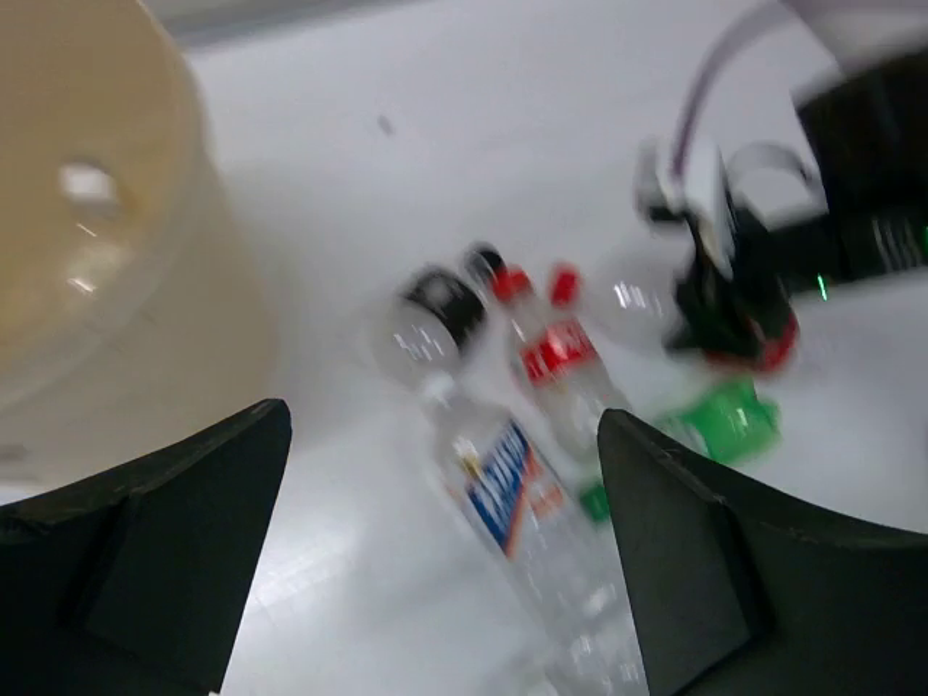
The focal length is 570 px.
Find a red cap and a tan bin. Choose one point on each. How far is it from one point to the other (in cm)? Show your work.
Red cap: pixel (511, 282), depth ~ 47.4 cm
Tan bin: pixel (137, 332), depth ~ 21.5 cm
Gap across the image ~ 17.2 cm
Depth gap = 47.4 - 21.5 = 25.9 cm
Total distance = sqrt(gap across the image**2 + depth gap**2) = sqrt(17.2**2 + 25.9**2) = 31.1 cm
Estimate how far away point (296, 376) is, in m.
0.444
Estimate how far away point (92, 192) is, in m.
0.381
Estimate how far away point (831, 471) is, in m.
0.471
